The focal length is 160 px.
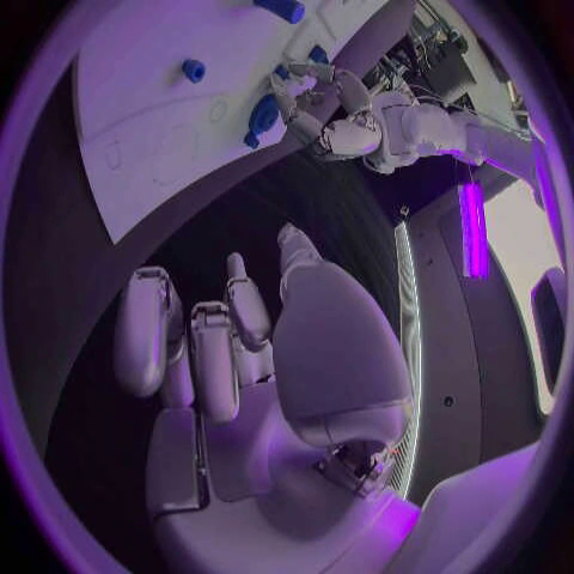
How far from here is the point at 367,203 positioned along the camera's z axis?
5.918 feet

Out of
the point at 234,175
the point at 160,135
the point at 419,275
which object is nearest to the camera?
the point at 160,135

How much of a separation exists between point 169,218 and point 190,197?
0.152 feet

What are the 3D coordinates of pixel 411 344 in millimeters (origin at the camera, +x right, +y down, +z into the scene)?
(1426, 514, 1403)

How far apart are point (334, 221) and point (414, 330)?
4.560 feet

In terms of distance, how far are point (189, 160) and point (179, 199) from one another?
2.76 inches

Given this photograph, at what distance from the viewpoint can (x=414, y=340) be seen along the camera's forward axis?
1.407 metres

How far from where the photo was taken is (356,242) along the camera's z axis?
4.389 ft

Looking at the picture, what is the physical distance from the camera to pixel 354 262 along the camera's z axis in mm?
1238

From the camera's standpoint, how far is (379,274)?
1.530 metres

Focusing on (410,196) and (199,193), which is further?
(410,196)

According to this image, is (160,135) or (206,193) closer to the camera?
(160,135)

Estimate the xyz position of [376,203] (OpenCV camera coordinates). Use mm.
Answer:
(1403, -991, 2069)

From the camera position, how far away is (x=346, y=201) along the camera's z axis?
55.12 inches

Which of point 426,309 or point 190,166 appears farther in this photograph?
point 426,309

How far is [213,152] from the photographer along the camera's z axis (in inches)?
7.37

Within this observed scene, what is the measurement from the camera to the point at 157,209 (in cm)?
17.5

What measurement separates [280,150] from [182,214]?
0.355m

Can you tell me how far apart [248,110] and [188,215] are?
0.590 ft

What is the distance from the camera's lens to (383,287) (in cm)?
152.8

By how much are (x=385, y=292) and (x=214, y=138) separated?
184.8 cm

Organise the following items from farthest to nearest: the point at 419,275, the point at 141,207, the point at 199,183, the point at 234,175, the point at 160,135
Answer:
the point at 419,275, the point at 234,175, the point at 199,183, the point at 141,207, the point at 160,135

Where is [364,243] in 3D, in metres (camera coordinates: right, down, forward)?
(0.792, -0.335, 1.432)
